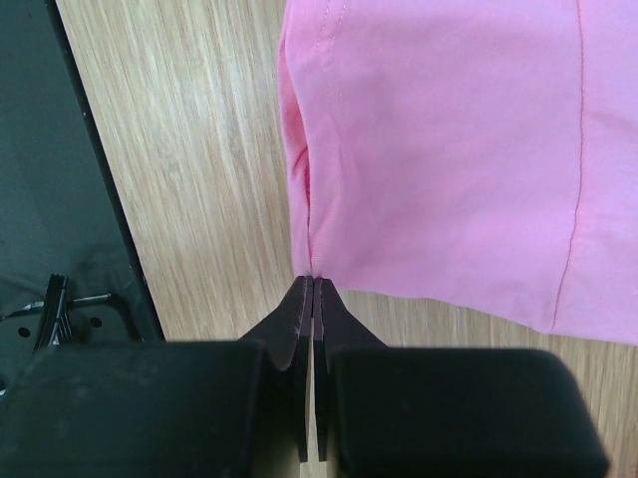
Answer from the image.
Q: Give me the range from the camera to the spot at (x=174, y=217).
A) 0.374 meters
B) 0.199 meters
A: B) 0.199 meters
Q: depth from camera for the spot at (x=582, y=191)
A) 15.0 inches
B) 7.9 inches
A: B) 7.9 inches
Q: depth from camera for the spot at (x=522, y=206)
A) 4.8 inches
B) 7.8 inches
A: B) 7.8 inches
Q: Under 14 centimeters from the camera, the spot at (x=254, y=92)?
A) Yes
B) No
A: B) No
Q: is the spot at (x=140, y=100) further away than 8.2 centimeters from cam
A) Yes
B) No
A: A) Yes
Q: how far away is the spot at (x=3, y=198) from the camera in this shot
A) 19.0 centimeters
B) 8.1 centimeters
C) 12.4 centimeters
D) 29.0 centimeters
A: A) 19.0 centimeters
